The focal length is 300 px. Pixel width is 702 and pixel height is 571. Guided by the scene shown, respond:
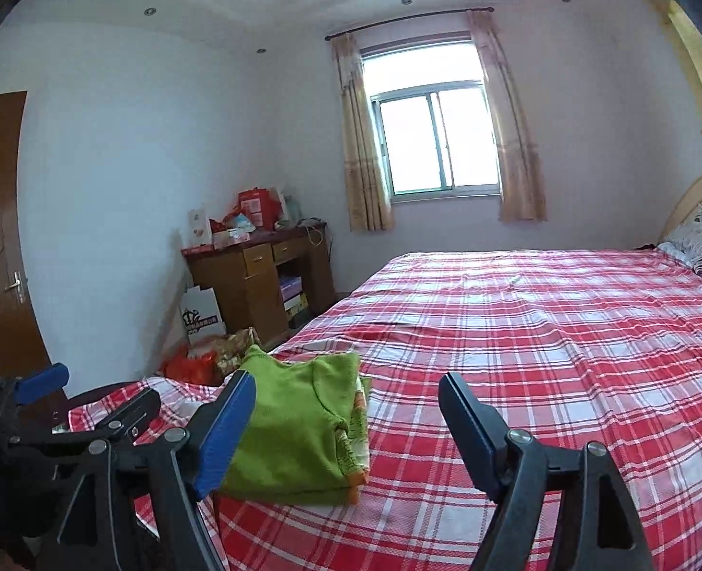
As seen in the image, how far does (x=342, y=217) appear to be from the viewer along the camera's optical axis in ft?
8.24

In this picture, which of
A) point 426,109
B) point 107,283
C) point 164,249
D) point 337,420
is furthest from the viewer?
point 426,109

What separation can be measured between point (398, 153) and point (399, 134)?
170mm

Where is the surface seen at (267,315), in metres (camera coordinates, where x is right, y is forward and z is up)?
(-0.520, 1.815, -0.182)

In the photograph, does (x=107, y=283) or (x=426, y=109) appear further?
(x=426, y=109)

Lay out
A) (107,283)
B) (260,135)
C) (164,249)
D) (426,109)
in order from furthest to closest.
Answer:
(260,135) → (426,109) → (164,249) → (107,283)

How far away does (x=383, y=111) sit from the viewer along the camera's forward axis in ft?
7.34

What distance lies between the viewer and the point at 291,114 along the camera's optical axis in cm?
246.2

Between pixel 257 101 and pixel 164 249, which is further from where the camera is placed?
pixel 257 101

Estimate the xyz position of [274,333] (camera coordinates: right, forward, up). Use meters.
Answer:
(-0.493, 1.870, -0.306)

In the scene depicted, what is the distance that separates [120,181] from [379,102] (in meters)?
2.06

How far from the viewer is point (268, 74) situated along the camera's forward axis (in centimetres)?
243.6

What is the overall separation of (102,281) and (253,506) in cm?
162.8

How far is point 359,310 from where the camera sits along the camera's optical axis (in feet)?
2.45

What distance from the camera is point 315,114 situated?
2.37 m

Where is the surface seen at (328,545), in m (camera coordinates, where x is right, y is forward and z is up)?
(-0.018, 0.185, -0.223)

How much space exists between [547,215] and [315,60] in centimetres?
241.2

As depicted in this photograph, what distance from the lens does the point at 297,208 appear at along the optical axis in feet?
8.67

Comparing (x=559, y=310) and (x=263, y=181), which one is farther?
(x=263, y=181)

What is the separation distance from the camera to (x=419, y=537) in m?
0.18

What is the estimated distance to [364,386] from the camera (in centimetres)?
41.9

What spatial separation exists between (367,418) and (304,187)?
2505 millimetres

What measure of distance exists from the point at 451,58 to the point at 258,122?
1.86m
